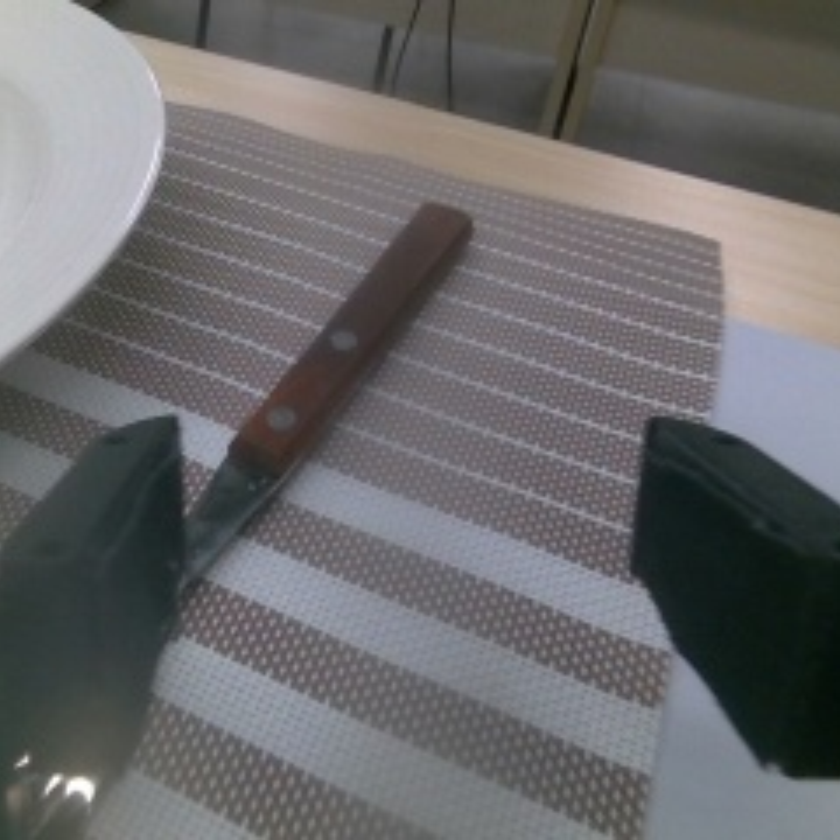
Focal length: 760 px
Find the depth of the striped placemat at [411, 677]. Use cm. 13.1 cm.
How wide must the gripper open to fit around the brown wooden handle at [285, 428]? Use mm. 14 mm.
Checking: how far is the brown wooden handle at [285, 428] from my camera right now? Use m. 0.154 m.
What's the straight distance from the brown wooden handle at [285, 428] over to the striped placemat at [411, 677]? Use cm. 5.4 cm.
